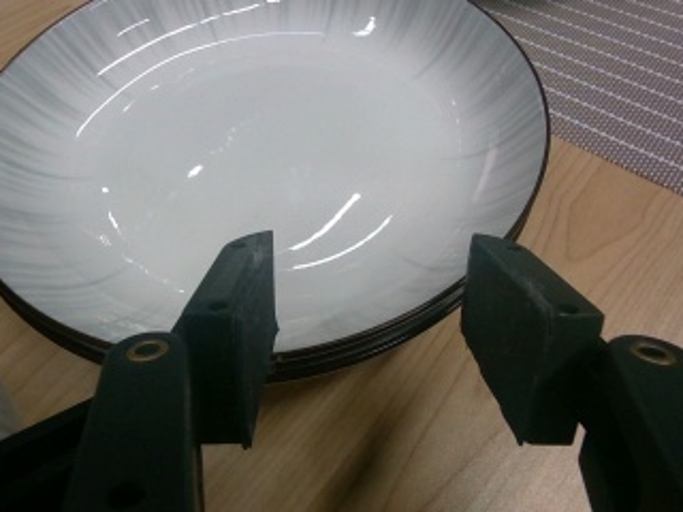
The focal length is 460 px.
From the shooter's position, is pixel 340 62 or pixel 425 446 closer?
pixel 425 446

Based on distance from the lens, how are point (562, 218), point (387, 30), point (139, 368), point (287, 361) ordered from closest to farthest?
point (139, 368) < point (287, 361) < point (562, 218) < point (387, 30)

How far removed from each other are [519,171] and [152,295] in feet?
0.368

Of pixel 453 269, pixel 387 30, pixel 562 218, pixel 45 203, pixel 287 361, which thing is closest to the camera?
pixel 287 361

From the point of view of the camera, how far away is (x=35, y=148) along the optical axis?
0.154 meters

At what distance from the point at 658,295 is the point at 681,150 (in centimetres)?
7.1

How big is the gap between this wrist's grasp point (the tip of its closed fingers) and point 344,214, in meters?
0.047

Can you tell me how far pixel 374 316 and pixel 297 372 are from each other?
28 mm

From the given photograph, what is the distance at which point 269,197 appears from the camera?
0.160 metres

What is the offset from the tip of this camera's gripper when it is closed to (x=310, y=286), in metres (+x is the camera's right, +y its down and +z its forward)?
(-0.016, 0.001, 0.025)

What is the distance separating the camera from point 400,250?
14.1cm

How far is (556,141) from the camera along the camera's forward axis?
18.8 cm

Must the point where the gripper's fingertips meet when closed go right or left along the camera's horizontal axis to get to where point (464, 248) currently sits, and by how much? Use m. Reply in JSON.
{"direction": "right", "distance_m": 0.028}

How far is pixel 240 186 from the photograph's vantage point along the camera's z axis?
0.534ft

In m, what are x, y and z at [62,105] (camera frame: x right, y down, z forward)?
(-0.103, -0.055, 0.167)

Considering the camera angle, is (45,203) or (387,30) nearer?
(45,203)

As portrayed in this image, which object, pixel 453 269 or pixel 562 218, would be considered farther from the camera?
pixel 562 218

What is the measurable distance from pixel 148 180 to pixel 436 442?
128 mm

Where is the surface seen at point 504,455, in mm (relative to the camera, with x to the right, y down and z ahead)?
(44, 54, 125)

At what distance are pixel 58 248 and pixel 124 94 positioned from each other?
0.077 meters

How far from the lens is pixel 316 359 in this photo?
101mm

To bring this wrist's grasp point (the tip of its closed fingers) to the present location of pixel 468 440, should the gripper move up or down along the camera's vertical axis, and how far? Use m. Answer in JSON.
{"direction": "down", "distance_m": 0.043}

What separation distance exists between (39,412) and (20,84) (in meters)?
0.111

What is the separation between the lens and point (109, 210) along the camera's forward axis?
153 millimetres

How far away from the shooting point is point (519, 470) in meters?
0.123

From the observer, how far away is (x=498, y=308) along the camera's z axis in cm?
8.4

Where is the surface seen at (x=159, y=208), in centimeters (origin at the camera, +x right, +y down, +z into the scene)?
(-6.2, -1.6, 15.7)
